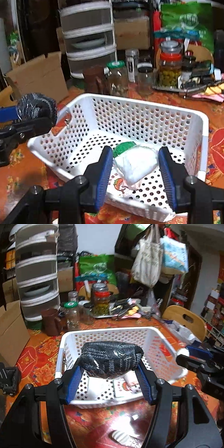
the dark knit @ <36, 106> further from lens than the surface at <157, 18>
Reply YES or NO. NO
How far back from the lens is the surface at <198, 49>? 33 inches
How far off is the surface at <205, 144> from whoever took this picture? 8 inches
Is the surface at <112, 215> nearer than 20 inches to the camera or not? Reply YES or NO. YES
